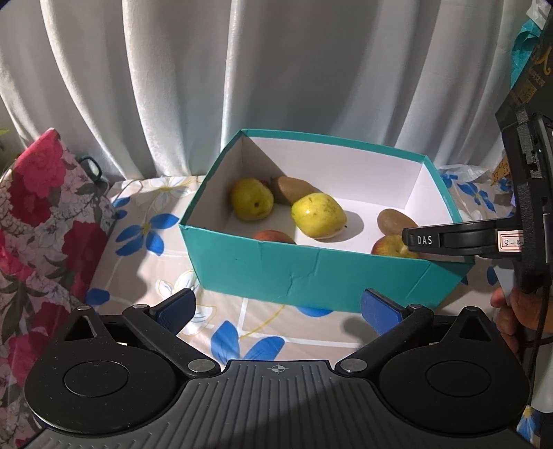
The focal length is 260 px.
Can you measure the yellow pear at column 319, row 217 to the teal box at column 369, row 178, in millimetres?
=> about 122 millimetres
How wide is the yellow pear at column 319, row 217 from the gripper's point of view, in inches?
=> about 2.4 inches
